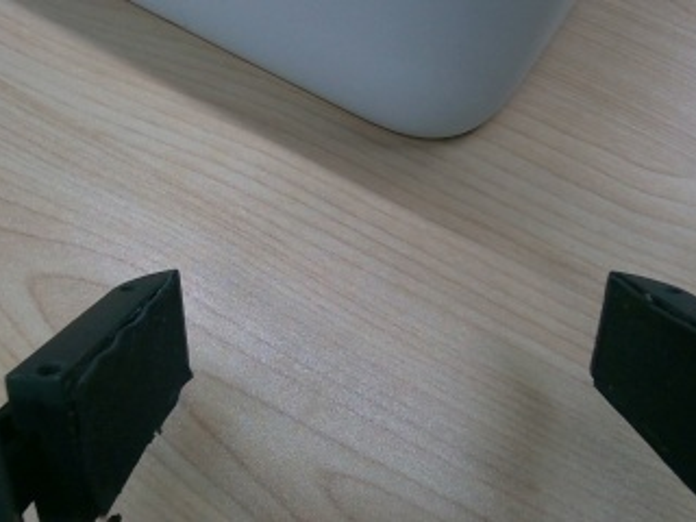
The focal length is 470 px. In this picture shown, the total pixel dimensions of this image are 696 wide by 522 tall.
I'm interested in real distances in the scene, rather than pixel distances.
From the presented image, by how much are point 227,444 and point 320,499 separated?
24 mm

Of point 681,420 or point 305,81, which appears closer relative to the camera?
point 681,420

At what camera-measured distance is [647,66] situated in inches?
6.80

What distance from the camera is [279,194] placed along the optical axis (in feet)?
0.453

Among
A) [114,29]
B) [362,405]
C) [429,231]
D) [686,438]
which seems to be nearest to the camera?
[686,438]

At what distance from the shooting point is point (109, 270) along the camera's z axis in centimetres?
12.4

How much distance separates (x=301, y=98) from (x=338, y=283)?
6.8 cm

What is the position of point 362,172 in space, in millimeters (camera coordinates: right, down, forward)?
(4, -27, 143)

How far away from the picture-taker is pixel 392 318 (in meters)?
0.122

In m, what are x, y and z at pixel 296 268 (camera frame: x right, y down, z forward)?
(-0.014, 0.002, 0.127)

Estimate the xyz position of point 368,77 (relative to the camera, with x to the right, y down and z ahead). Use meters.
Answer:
(0.006, -0.051, 0.131)

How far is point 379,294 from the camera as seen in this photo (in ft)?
0.410

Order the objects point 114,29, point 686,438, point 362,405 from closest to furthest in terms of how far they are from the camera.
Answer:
point 686,438 → point 362,405 → point 114,29

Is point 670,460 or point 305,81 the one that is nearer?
point 670,460

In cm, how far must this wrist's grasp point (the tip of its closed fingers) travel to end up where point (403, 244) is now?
2.4

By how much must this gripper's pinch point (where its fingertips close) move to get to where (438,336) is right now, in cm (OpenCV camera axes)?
(1.4, 1.3, 0.8)

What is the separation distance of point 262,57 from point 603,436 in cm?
14.4

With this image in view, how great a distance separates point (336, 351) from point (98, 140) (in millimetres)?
98

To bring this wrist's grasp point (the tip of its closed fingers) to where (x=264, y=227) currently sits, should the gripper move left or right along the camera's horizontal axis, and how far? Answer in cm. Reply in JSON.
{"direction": "left", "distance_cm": 3.2}

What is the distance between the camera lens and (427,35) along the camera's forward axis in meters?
0.112

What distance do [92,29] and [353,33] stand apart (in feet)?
0.351

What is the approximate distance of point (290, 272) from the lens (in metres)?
0.126

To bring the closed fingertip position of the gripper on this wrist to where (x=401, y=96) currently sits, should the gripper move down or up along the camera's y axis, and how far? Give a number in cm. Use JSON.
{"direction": "up", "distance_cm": 5.2}

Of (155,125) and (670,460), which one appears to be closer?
(670,460)

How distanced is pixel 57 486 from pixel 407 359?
77 mm

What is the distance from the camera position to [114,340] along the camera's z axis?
2.61 inches

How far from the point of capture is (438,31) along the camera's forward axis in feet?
0.360
